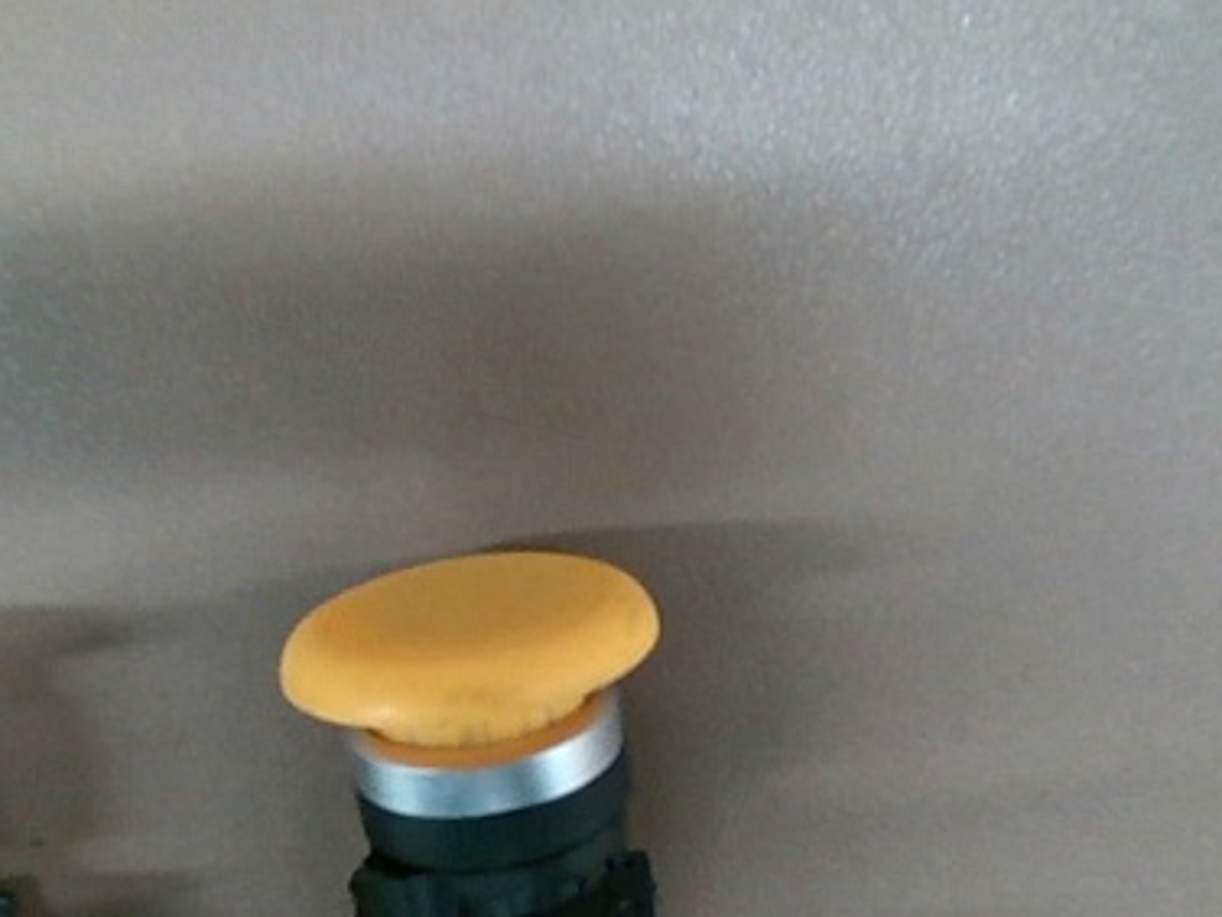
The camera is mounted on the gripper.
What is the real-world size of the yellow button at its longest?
roughly 4.0 cm
